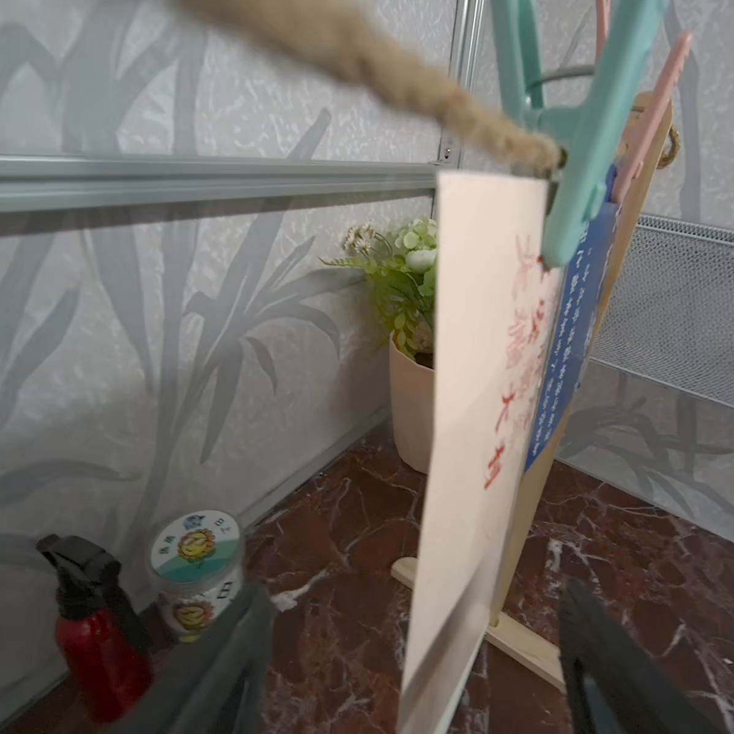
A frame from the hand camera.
Is 0.2 m more than the distance from the fingertips to the spray bottle? (Y/N)
Answer: N
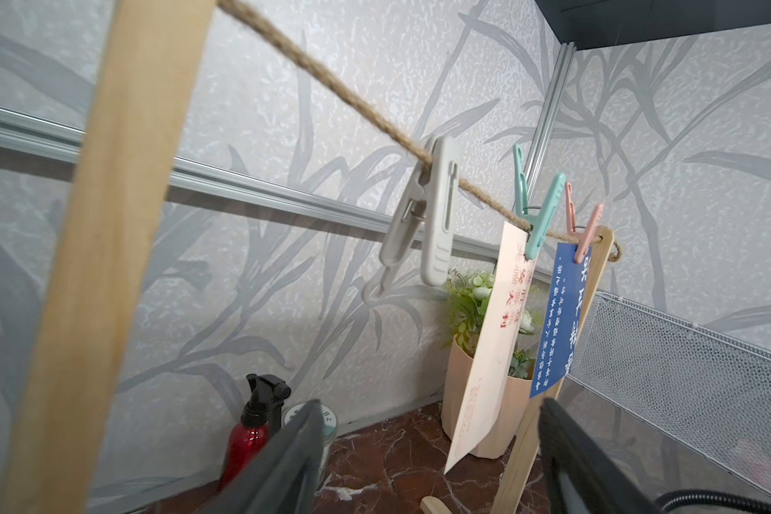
Is 0.045 m more than the distance from the fingertips to the white clothespin near (430, 190)? (Y/N)
Answer: N
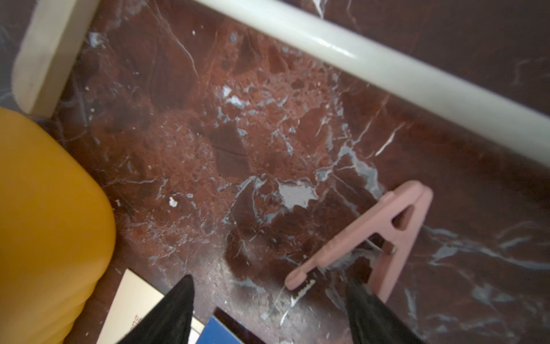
Is 0.2 m more than the distance from the fingertips to the pink clothespin? (Y/N)
Answer: Y
